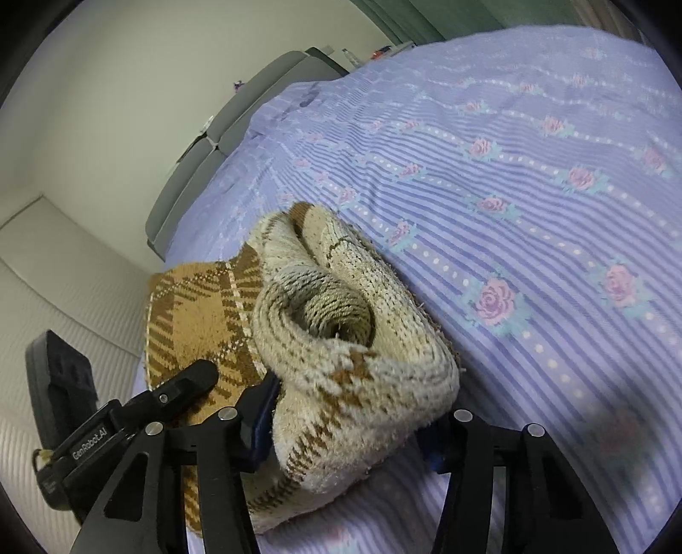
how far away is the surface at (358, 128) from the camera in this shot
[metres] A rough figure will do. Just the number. 0.34
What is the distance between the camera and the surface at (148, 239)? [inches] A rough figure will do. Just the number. 65
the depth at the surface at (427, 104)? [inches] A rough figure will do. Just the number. 10
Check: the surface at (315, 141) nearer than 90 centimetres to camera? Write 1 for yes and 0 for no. 1
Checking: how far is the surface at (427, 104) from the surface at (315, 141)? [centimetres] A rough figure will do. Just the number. 25
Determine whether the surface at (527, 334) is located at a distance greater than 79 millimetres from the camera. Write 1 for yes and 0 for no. 1
